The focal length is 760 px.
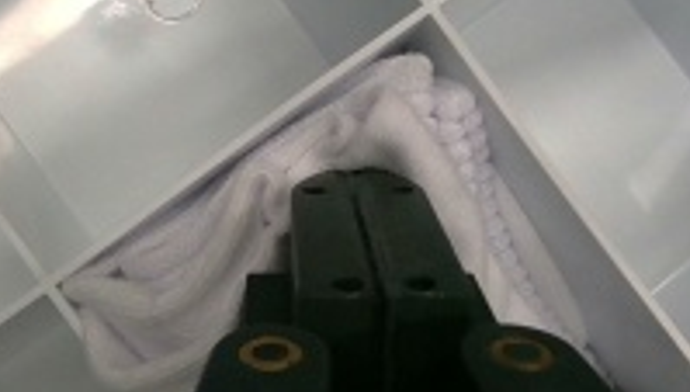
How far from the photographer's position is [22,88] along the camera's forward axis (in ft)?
0.723

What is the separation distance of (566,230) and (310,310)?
0.108 metres

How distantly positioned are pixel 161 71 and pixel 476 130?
0.105 m

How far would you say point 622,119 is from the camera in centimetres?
25.4

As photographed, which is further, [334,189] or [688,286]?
[688,286]

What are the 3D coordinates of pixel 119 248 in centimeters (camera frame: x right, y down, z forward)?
(-4.7, 1.1, 15.2)

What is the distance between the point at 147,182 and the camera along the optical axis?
0.225 m

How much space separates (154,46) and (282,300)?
6.11 inches

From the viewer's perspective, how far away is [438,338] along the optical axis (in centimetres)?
8.1

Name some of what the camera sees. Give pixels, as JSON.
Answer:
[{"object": "bunched white cloth", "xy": [213, 275]}]

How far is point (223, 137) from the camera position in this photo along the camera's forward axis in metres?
0.229

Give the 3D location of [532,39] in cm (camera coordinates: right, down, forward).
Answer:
(6.0, -5.1, 25.0)

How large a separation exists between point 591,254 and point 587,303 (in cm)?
2.1

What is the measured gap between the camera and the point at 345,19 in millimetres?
207

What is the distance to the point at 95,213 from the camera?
22.2cm

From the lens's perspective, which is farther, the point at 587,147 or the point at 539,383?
the point at 587,147

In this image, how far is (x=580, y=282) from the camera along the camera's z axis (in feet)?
0.608
